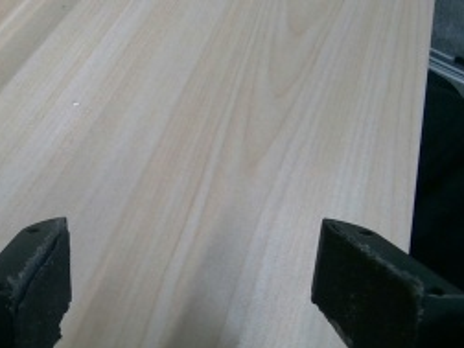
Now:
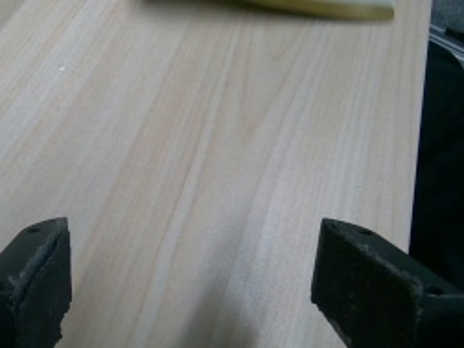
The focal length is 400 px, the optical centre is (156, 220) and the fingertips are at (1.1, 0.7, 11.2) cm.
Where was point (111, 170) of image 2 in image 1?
[119, 201]
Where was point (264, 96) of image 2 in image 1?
[267, 131]
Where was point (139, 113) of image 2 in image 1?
[147, 147]
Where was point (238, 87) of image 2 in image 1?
[242, 123]
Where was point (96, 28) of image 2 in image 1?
[108, 67]
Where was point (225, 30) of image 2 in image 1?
[229, 70]
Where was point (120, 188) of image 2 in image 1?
[128, 218]
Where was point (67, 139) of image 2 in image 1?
[79, 171]
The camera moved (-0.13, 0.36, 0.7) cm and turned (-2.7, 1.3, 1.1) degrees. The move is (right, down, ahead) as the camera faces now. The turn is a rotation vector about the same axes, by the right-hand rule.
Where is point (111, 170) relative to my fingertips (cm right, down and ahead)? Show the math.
Match in image 1: (119, 201)
Lens distortion: small
Without the rotation = (119, 201) rotated by (2.7, -1.3, -1.1) degrees = (109, 183)
Shift in y = 183 - 170 = 13 px
Pixels from centre = 183 - 220 = -37 px
Depth = (focal length · move down - pixels from centre · move ahead) / shift = (400 · 0.36 - (-37) · 0.7) / 13 = (144 - (-25.9)) / 13 = 169.9 / 13 = 13.1 cm
Right of the camera = (x - centre x) · depth / focal length = (111 - 156) · 13.1 / 400 = -1.5 cm
Down from the camera = (y - centre y) · depth / focal length = (170 - 220) · 13.1 / 400 = -1.6 cm
Offset = (right, down, depth) - fingertips = (-1.5, -1.6, 13.1) - (1.1, 0.7, 11.2) = (-2.6, -2.3, 1.9) cm
Is that point where the fingertips would close? no
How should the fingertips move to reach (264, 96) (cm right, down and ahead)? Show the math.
Match in image 1: (267, 131)
Lens distortion: small
Without the rotation = (267, 131) rotated by (2.7, -1.3, -1.1) degrees = (257, 110)
Shift in y = 110 - 96 = 14 px
Pixels from centre = 110 - 220 = -110 px
Depth = (focal length · move down - pixels from centre · move ahead) / shift = (400 · 0.36 - (-110) · 0.7) / 14 = (144 - (-77)) / 14 = 221 / 14 = 15.8 cm
Right of the camera = (x - centre x) · depth / focal length = (264 - 156) · 15.8 / 400 = 4.3 cm
Down from the camera = (y - centre y) · depth / focal length = (96 - 220) · 15.8 / 400 = -4.9 cm
Offset = (right, down, depth) - fingertips = (4.3, -4.9, 15.8) - (1.1, 0.7, 11.2) = (3.2, -5.6, 4.6) cm
Is that point where the fingertips would close? no
